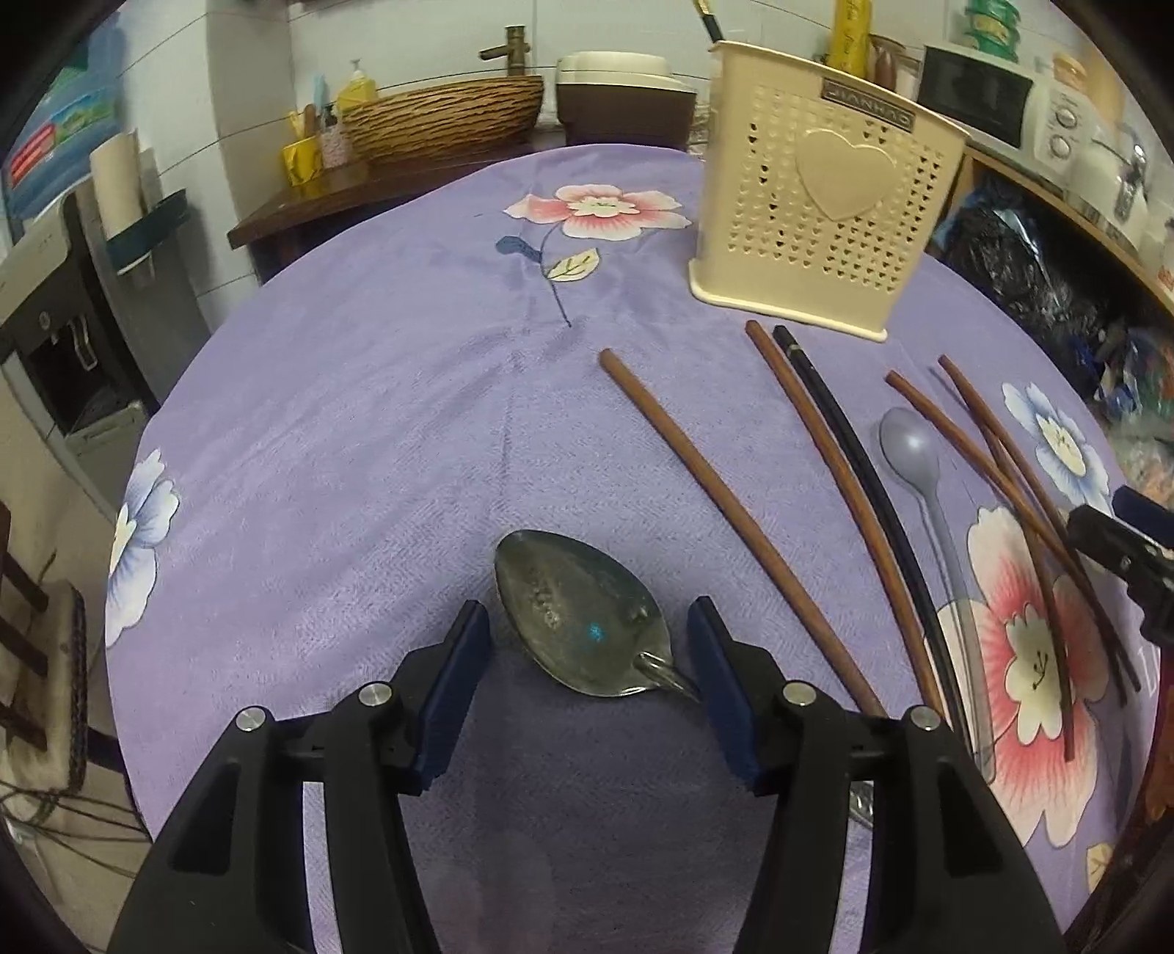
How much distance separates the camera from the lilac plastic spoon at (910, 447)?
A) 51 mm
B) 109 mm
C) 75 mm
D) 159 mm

D

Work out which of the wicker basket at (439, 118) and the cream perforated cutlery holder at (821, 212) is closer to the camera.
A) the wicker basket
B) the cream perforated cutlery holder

B

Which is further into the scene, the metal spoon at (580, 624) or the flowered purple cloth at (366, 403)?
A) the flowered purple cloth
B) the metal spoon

A

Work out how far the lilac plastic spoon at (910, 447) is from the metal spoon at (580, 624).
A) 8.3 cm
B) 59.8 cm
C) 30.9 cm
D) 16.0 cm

D

